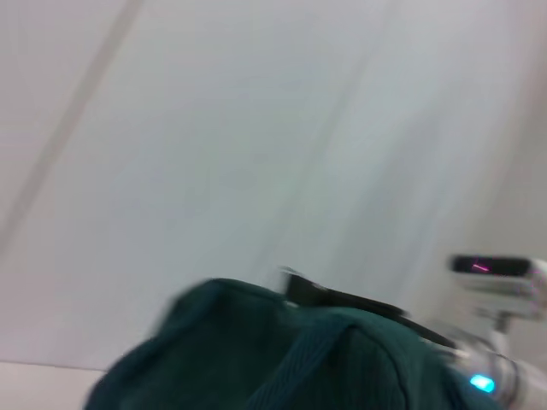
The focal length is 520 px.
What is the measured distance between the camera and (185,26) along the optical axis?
0.49m

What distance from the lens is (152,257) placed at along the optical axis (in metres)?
0.57

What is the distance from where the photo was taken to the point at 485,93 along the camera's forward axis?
1.15m

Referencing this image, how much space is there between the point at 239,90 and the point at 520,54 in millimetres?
920

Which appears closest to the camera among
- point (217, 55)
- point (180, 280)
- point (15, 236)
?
point (15, 236)

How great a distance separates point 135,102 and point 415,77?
548mm

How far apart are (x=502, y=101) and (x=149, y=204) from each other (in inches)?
40.00

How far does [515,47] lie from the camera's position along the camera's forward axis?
1.17 meters

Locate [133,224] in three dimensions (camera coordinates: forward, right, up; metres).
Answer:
(0.533, -0.137, -0.017)

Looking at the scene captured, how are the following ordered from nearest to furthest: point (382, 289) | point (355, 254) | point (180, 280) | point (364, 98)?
point (180, 280)
point (364, 98)
point (355, 254)
point (382, 289)

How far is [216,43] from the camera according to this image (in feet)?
1.71

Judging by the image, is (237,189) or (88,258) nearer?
(88,258)

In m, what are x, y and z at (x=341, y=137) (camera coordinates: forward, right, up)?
(0.772, 0.109, 0.103)

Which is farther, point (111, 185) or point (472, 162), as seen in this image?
point (472, 162)

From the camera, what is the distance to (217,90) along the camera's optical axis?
54.7cm

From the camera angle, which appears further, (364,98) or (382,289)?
(382,289)

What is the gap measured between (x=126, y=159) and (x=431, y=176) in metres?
0.77

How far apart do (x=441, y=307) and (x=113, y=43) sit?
1389 millimetres

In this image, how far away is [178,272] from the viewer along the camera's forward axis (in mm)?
614

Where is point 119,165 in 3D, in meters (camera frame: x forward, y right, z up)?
(0.492, -0.140, 0.040)

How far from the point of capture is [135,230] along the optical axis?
53.9 cm

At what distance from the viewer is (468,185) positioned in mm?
1323

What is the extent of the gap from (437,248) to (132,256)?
38.05 inches
